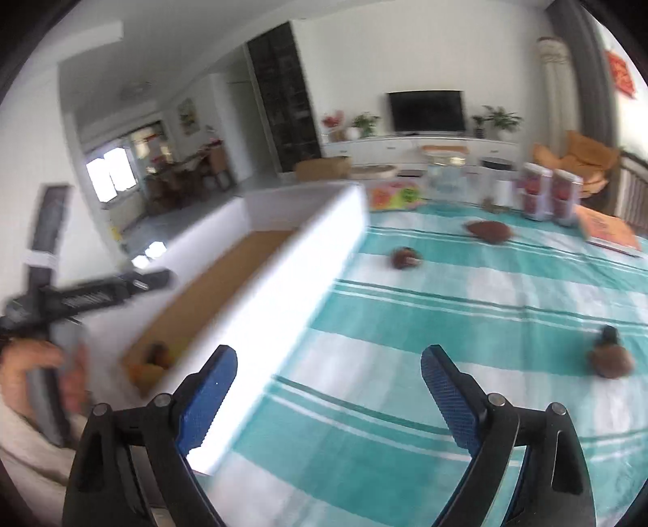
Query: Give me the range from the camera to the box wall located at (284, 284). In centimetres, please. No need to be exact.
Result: 26cm
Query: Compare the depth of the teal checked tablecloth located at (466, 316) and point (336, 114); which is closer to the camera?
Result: the teal checked tablecloth located at (466, 316)
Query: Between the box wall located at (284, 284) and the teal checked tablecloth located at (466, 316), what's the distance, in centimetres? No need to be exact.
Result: 21cm
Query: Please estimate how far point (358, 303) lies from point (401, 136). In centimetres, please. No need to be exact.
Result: 275cm
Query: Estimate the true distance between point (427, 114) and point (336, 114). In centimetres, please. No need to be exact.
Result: 112cm
